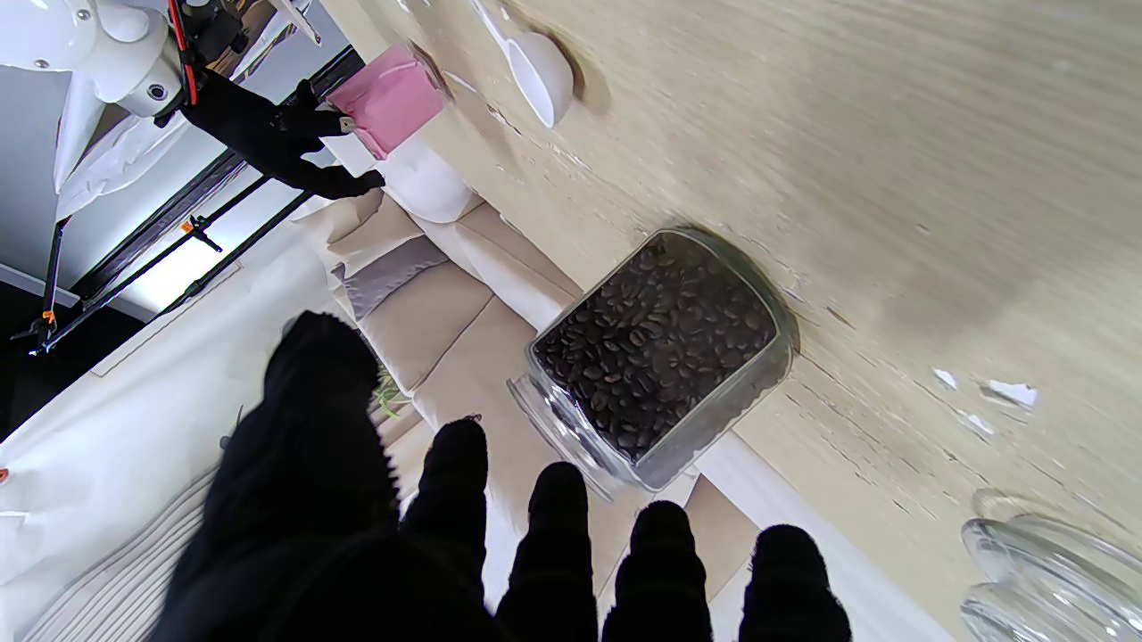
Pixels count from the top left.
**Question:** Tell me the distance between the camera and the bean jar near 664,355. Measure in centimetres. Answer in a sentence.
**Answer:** It's about 24.9 centimeters away.

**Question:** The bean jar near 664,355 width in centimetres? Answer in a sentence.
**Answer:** My estimate is 14.5 centimeters.

